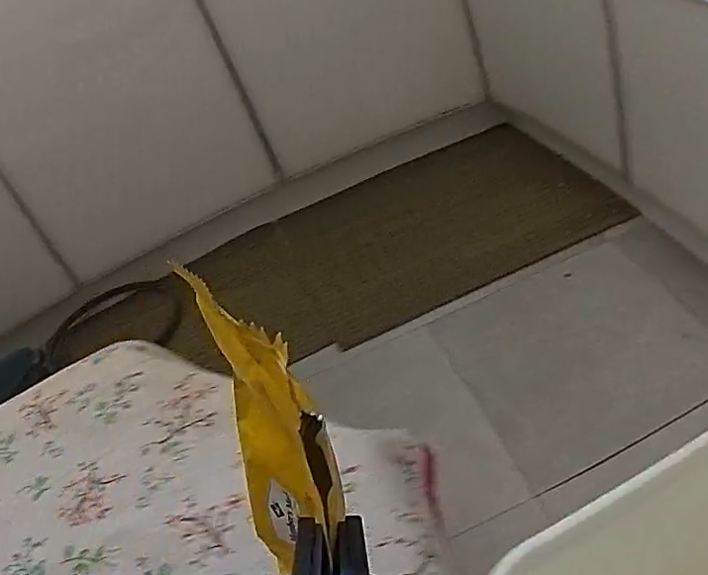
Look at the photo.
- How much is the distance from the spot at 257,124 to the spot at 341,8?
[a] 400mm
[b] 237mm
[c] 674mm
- b
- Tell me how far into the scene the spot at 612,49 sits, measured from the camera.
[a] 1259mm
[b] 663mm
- b
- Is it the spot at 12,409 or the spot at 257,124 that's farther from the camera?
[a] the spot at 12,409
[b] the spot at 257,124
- b
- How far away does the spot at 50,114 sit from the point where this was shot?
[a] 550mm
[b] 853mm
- b
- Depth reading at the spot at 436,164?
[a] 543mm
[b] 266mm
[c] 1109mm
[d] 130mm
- c
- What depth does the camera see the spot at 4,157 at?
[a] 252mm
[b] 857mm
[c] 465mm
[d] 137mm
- b
